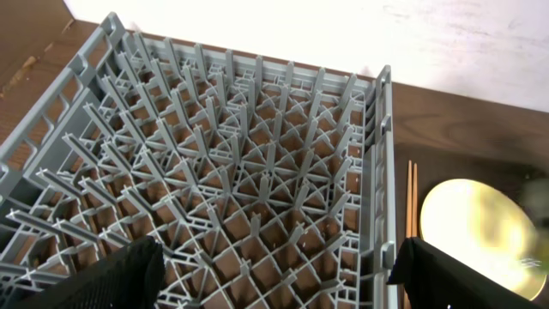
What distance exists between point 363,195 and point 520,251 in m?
0.25

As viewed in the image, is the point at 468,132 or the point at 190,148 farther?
the point at 468,132

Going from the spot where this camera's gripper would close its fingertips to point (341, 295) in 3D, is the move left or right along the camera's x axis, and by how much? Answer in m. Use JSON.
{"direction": "right", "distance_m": 0.087}

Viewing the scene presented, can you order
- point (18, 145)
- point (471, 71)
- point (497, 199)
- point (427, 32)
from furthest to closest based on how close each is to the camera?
point (471, 71) > point (427, 32) > point (497, 199) > point (18, 145)

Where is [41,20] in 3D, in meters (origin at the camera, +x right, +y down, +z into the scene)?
(-0.460, -0.264, 0.540)

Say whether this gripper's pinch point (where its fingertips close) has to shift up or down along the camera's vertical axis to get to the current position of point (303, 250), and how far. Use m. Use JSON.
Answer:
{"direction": "down", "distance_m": 0.100}

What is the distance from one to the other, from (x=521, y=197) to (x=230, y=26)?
0.61 metres

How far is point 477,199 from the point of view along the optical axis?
0.45m

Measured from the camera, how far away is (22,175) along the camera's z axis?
1.204 feet

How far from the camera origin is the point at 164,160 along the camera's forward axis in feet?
1.45

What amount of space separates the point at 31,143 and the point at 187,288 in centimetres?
28.3

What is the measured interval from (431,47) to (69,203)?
25.68 inches

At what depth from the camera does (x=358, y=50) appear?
541mm

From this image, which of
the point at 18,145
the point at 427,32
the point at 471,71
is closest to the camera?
the point at 18,145

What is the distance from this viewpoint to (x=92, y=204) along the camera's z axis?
1.311 feet

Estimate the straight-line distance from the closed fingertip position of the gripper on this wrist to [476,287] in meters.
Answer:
0.06

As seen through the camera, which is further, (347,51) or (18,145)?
(347,51)

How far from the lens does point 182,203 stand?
0.41m

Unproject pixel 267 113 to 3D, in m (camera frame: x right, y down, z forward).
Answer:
(-0.017, -0.075, 0.505)

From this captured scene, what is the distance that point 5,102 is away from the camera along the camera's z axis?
493 millimetres

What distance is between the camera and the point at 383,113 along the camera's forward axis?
1.409 ft

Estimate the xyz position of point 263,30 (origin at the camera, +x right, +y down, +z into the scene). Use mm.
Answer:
(-25, -243, 541)

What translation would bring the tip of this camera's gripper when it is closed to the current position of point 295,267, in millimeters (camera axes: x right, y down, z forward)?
(27, 120, 286)

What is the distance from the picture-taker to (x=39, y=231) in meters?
0.38

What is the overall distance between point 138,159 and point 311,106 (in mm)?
303

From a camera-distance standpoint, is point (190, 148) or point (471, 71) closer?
point (190, 148)

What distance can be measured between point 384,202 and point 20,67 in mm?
687
